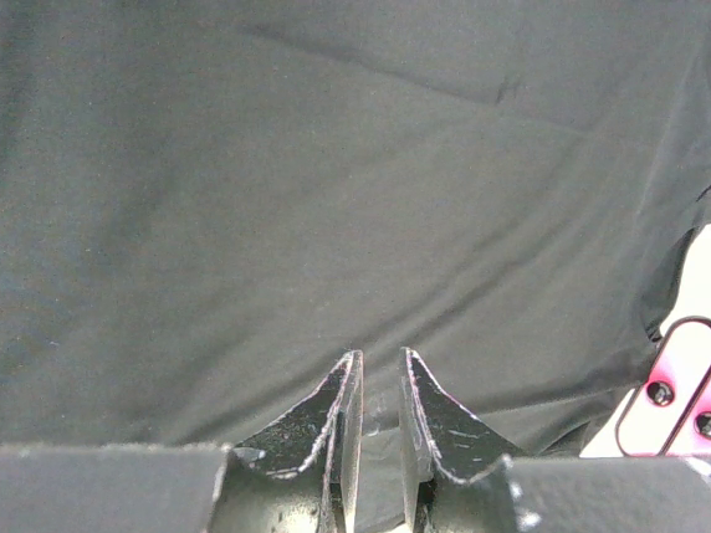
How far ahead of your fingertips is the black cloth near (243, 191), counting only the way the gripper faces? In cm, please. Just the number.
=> 11.7
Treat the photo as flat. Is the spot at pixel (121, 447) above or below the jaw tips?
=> below
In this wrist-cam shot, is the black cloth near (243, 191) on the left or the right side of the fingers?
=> left
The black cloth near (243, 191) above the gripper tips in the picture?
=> yes
